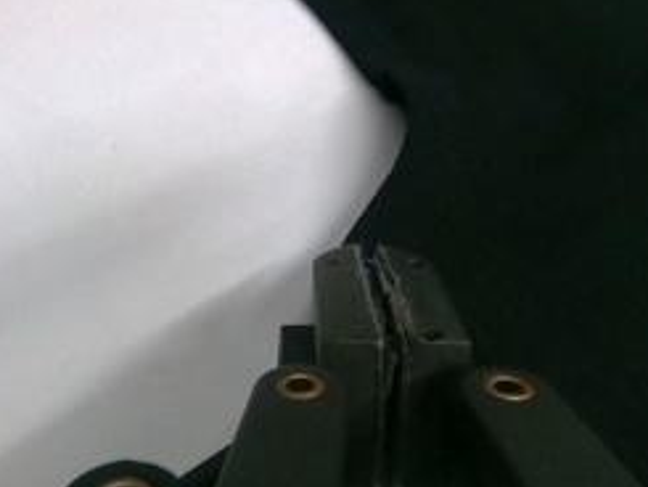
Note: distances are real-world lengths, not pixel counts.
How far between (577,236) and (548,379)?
0.176 ft

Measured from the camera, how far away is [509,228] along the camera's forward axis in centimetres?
14.3

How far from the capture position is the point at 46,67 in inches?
5.78

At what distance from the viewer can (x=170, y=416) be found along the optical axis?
0.110m

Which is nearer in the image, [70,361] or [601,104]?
[70,361]

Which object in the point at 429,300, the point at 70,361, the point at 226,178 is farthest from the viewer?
the point at 226,178

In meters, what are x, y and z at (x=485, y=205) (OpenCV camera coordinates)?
(0.039, -0.009, 0.139)

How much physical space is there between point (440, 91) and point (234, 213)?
0.229ft

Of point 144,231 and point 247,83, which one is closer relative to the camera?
point 144,231

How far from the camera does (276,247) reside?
0.442 feet

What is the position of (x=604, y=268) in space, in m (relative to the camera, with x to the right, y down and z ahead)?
(0.073, 0.007, 0.149)

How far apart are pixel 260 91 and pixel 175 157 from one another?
0.033 m

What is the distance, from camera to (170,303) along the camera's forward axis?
0.400 feet

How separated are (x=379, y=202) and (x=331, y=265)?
1.16 inches

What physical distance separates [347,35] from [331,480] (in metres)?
0.147

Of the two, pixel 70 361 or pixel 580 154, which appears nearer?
pixel 70 361

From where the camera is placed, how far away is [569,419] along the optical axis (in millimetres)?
66

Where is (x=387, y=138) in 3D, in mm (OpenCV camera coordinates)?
(17, -29, 159)

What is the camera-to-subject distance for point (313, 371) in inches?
2.93

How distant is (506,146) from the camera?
0.161 m

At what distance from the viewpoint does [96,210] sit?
0.129 m

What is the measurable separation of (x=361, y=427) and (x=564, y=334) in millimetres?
78

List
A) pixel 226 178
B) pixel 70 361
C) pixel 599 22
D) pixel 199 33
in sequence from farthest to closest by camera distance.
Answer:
pixel 599 22 > pixel 199 33 > pixel 226 178 > pixel 70 361
